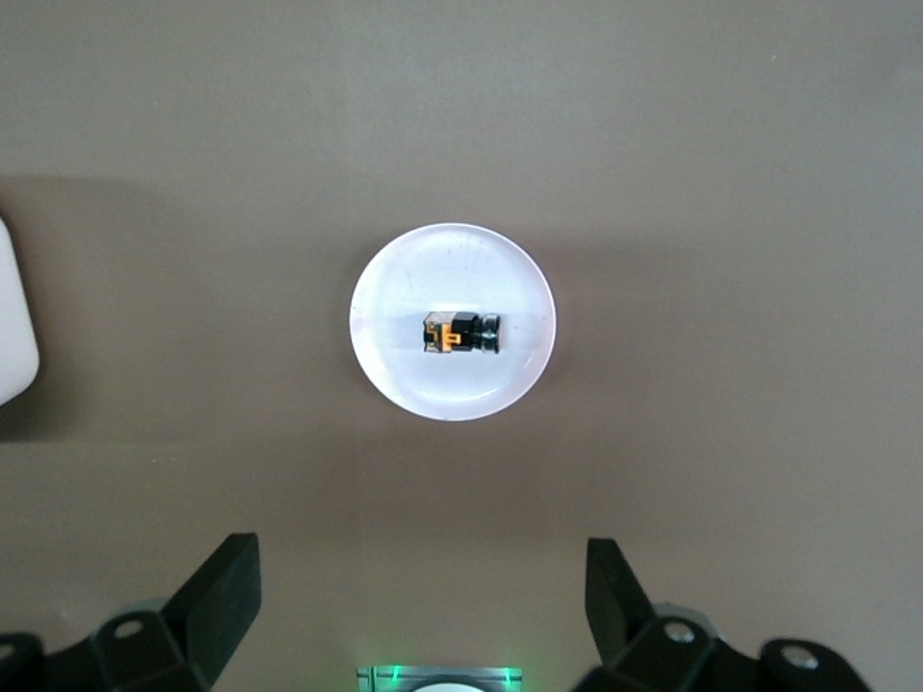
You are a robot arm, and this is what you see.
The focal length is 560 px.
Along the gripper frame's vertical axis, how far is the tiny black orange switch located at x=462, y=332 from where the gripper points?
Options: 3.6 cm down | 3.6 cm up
3.6 cm up
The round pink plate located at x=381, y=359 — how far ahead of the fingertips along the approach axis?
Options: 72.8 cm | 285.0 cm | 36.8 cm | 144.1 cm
36.8 cm
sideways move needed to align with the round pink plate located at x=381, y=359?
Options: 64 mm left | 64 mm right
64 mm left
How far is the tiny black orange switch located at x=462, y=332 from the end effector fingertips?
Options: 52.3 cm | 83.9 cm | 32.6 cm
32.6 cm
